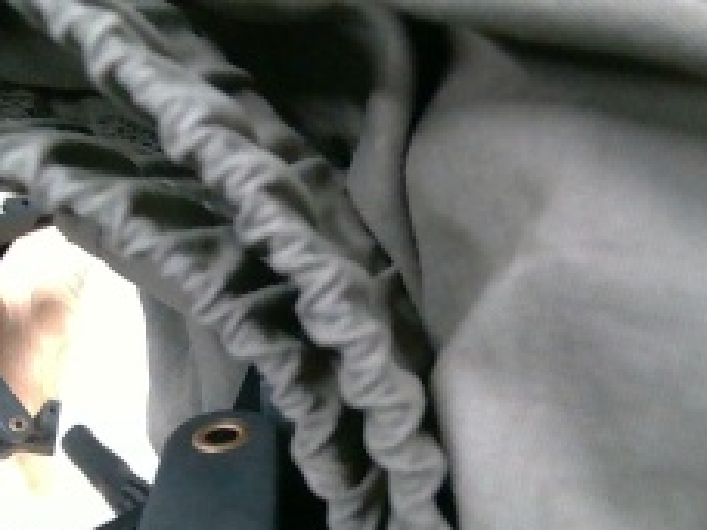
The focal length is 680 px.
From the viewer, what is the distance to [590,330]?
56 millimetres

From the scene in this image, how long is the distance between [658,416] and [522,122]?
0.028 metres

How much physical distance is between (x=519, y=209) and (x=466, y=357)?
15 millimetres

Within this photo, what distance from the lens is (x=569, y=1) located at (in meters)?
0.052

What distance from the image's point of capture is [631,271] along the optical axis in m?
0.054

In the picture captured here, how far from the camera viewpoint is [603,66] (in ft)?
0.178

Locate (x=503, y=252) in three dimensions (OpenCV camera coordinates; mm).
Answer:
(14, -1, 62)

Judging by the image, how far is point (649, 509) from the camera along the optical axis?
0.056 m

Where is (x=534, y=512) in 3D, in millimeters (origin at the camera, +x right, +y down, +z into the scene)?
(16, 22, 59)

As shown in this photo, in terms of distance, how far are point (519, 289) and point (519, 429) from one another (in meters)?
0.013

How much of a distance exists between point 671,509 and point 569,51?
0.040m

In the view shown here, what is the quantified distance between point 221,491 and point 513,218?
0.134ft

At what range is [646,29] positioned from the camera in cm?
5.0

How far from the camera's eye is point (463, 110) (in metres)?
0.063

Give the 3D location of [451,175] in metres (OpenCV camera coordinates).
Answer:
(0.010, -0.009, 0.065)

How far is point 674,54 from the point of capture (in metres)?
0.050

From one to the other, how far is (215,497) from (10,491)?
0.238 meters

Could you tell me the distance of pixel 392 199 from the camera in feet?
0.238
